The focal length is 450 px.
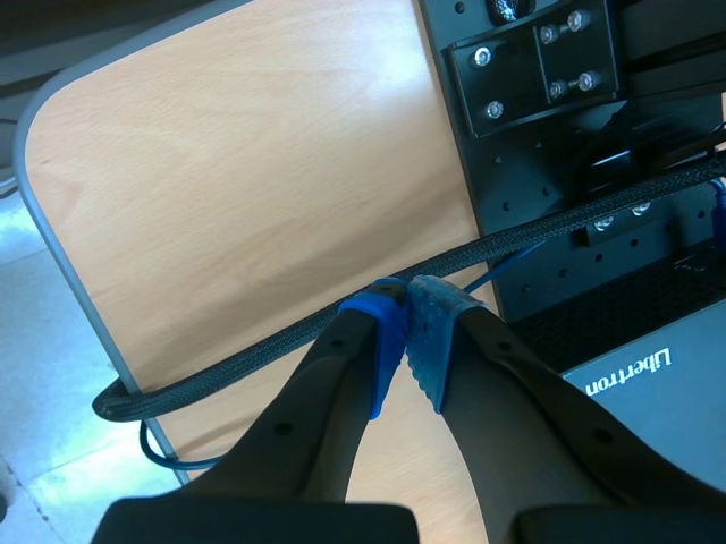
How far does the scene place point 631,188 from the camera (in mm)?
233

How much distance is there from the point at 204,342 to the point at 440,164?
183mm

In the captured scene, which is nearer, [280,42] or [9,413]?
[280,42]

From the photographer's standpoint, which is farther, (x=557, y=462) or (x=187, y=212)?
(x=187, y=212)

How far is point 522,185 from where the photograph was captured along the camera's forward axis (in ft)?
0.95

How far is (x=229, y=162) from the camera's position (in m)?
0.25

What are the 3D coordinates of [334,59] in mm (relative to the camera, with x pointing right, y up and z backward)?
(-19, 126, -252)

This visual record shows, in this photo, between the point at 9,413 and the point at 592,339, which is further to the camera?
the point at 9,413

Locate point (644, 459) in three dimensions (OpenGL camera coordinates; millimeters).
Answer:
(40, -25, -63)

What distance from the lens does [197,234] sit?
25.6cm

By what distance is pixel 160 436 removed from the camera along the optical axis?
279 mm

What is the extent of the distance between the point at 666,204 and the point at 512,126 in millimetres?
144

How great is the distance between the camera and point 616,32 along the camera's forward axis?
0.21 m

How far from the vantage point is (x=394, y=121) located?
0.27m

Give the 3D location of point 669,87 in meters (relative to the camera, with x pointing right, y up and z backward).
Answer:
(0.137, 0.087, -0.199)

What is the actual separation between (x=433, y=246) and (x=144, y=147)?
0.18 meters

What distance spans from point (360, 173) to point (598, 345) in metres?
0.17

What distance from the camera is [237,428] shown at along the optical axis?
290 mm

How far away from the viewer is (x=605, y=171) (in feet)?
0.98

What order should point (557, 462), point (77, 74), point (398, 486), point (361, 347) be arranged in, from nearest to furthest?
point (557, 462) < point (361, 347) < point (77, 74) < point (398, 486)

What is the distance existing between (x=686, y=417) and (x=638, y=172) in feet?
0.51

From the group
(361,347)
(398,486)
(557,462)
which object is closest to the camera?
(557,462)

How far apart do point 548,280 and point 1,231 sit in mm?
1041
